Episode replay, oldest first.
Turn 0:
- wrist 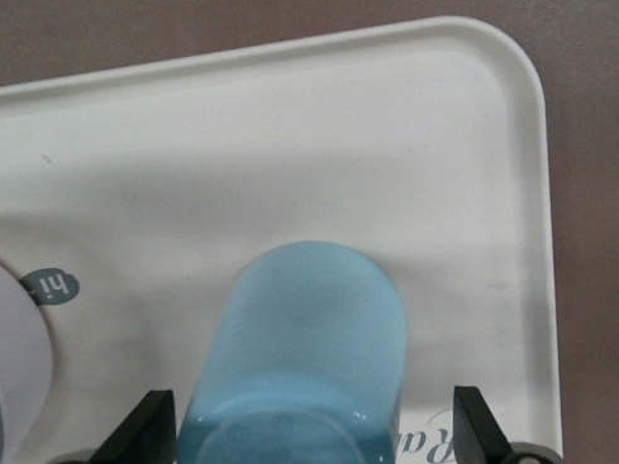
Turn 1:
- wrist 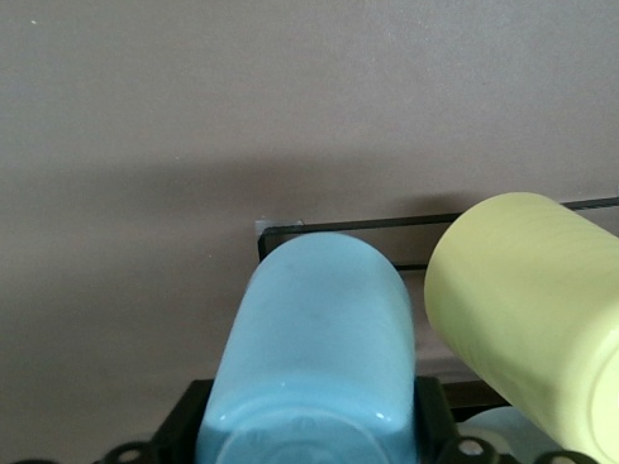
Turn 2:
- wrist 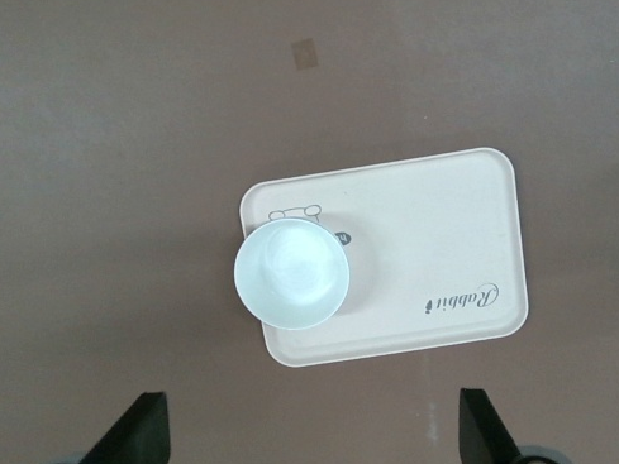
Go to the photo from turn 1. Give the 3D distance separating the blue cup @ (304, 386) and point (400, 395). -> 0.027 metres
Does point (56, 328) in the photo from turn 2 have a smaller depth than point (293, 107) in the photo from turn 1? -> no
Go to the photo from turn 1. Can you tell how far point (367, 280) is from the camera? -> 0.173 metres
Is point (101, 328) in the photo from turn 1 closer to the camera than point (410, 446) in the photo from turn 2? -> yes
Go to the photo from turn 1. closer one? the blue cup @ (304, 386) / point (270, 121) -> the blue cup @ (304, 386)
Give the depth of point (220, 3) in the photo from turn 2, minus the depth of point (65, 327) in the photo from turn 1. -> 0.207 metres
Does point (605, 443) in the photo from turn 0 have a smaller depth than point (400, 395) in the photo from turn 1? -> no
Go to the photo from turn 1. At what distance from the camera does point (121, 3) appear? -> 0.259 metres
